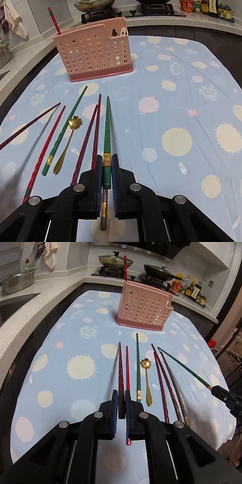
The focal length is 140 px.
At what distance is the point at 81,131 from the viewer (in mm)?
262

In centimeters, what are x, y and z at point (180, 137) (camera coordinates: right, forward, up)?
(9.9, 22.3, -2.7)

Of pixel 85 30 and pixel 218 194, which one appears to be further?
pixel 85 30

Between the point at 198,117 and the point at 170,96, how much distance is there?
76 millimetres

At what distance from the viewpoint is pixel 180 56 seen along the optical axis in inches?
15.84

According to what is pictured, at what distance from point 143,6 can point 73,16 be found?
68.5 cm

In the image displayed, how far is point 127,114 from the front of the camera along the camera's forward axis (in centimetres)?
27.3

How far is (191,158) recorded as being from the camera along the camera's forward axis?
0.642ft

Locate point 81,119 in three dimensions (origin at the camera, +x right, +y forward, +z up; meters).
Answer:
(-0.080, 0.283, 0.004)

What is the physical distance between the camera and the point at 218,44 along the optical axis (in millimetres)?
659

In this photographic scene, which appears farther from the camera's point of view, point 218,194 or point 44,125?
point 44,125

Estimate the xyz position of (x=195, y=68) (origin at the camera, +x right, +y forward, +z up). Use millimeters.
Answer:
(213, 351, 148)

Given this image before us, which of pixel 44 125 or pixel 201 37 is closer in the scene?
pixel 44 125

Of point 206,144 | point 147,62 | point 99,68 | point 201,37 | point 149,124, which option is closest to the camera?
point 206,144

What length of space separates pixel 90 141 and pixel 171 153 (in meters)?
0.137

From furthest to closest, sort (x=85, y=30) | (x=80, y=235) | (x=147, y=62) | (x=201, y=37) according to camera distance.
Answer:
(x=201, y=37)
(x=147, y=62)
(x=85, y=30)
(x=80, y=235)

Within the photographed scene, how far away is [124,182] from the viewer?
0.083 metres

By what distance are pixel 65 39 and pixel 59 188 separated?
1.056ft

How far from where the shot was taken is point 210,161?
18.7 centimetres

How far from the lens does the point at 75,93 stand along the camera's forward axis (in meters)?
0.347

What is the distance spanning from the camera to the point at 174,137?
22.4 cm

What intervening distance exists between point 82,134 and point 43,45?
0.682 metres

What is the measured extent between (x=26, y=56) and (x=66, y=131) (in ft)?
1.992
